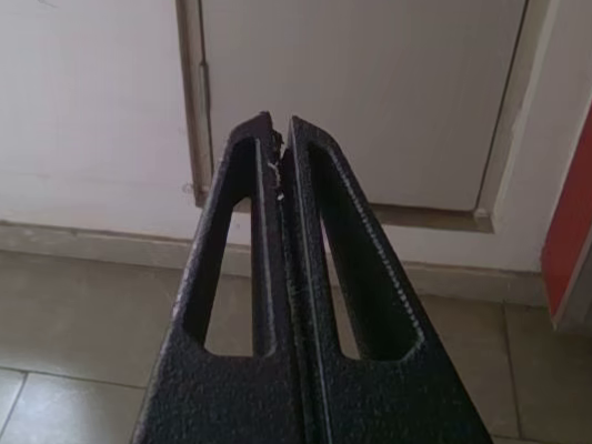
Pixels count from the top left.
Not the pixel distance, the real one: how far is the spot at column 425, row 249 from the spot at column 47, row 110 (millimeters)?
759 mm.
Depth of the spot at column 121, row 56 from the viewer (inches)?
46.0 in.
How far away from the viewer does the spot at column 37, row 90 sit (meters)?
1.240 m.
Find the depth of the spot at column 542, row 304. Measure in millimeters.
1477 mm.
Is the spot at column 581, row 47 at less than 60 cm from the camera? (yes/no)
No.
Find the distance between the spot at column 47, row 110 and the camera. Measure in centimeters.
127.1 cm.
